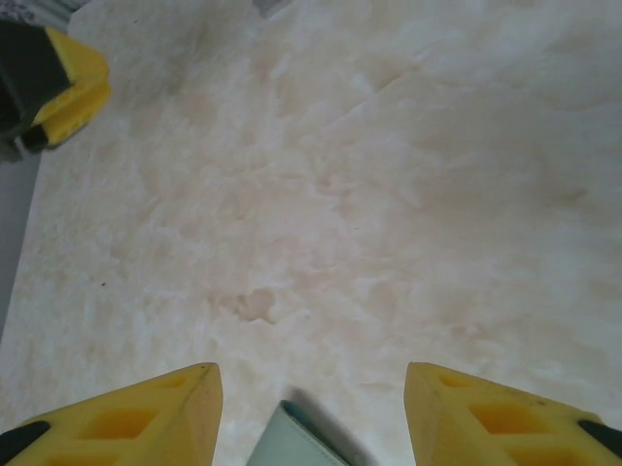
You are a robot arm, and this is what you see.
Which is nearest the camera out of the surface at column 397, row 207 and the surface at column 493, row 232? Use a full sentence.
Looking at the surface at column 397, row 207 and the surface at column 493, row 232, what sits nearer the lens is the surface at column 493, row 232.
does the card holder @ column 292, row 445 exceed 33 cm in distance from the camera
nope
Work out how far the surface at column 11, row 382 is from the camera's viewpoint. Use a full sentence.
The distance between the lens and the surface at column 11, row 382 is 54 cm.
